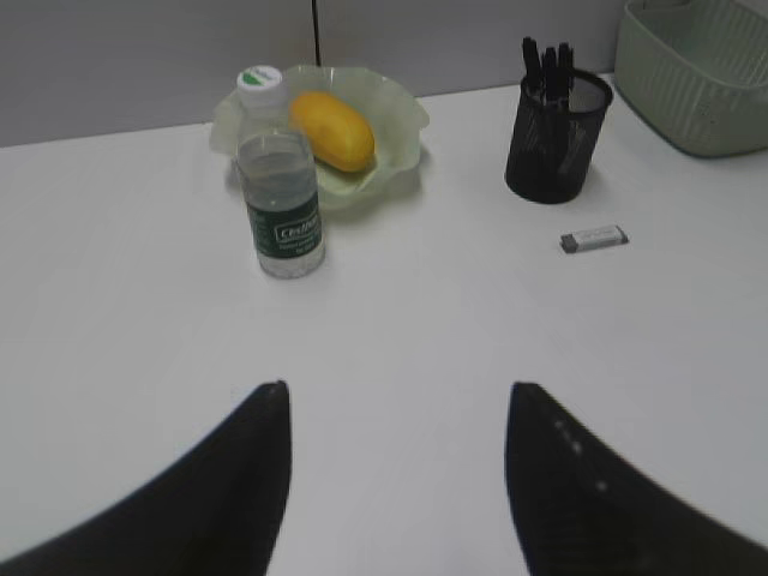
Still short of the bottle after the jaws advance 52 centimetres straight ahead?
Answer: no
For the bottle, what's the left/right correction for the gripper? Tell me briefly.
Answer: Probably 8.4 centimetres left.
